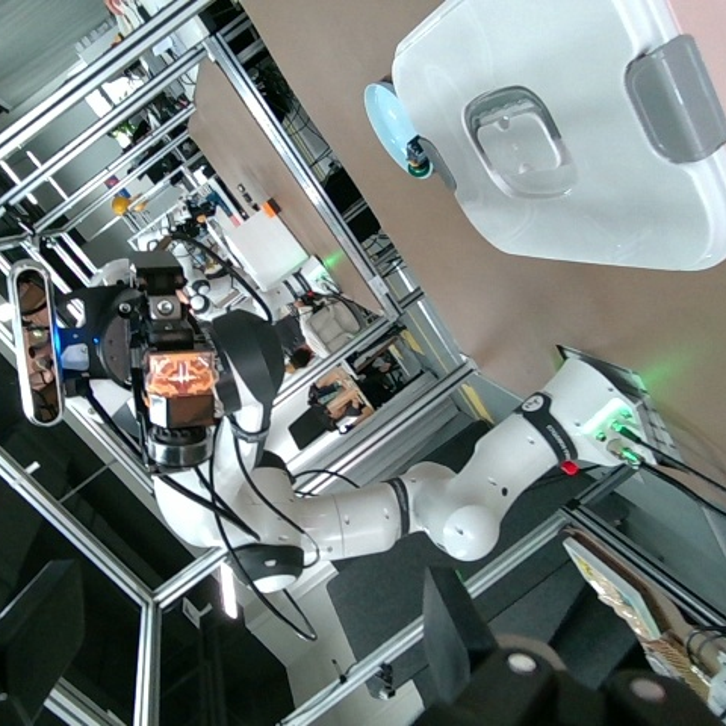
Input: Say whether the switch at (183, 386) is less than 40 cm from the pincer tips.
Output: yes
